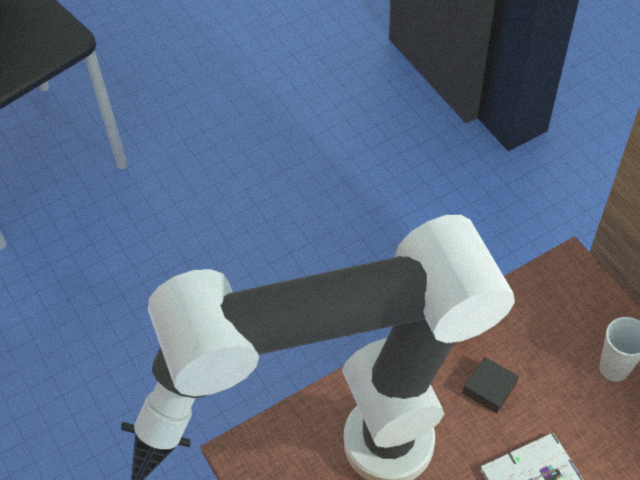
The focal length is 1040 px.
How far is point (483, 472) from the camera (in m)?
1.575
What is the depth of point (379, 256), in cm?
259.6
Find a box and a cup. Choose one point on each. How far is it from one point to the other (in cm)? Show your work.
Box: at (490, 384), depth: about 163.0 cm
Cup: at (623, 341), depth: about 164.6 cm
Offset across the image: about 22.3 cm
Depth offset = 164.6 - 163.0 = 1.6 cm
Straight-line distance = sqrt(offset across the image^2 + depth offset^2) = sqrt(22.3^2 + 1.6^2) = 22.4 cm
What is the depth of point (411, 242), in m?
1.247
